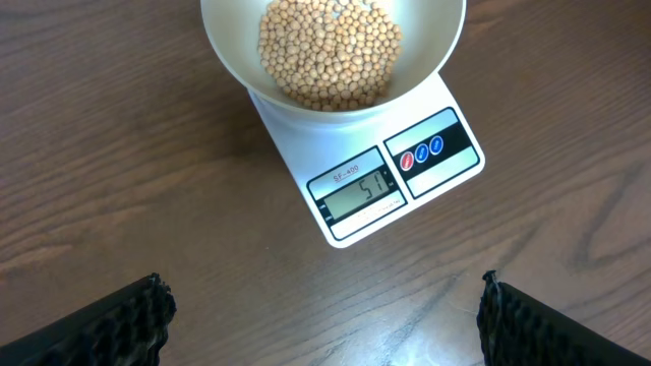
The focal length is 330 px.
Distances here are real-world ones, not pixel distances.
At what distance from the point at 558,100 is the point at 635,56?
0.287 feet

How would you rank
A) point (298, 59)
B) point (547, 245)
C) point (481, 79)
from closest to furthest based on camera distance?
point (298, 59) → point (547, 245) → point (481, 79)

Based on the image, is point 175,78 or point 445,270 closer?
point 445,270

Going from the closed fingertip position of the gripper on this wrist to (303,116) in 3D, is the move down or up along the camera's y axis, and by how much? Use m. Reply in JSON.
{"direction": "up", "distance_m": 0.075}

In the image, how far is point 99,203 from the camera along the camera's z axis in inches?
11.33

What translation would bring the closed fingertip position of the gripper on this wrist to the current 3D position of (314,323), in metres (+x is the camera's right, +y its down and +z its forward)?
(-0.011, 0.082, 0.177)

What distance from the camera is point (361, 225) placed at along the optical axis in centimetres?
27.0

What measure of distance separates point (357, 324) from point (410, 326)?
0.044 m

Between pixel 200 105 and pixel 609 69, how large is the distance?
382 millimetres

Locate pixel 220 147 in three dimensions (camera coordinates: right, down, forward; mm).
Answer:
(-97, -32, 295)

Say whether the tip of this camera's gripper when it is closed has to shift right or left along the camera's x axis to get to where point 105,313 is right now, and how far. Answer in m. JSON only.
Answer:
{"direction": "left", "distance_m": 0.048}

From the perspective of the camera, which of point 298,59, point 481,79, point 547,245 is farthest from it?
point 481,79

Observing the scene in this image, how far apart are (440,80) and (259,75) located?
15.2 centimetres

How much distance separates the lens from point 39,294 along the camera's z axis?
10.87 inches

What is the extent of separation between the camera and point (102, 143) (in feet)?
0.973

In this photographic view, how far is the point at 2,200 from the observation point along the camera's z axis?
28.9 cm

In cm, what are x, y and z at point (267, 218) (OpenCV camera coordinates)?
(-5.4, 3.0, 28.6)

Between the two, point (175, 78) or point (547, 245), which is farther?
point (175, 78)

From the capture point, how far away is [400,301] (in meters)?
0.274

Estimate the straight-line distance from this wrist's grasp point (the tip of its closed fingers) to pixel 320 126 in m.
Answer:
0.186

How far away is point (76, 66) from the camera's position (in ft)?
1.011

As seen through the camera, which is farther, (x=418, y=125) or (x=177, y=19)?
(x=177, y=19)

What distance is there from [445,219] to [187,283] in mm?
226

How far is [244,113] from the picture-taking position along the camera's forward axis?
0.300 m

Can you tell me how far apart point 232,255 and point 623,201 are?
13.51 inches

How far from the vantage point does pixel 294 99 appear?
25.8cm

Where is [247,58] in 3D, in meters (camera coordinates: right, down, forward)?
(-0.061, -0.095, 0.249)
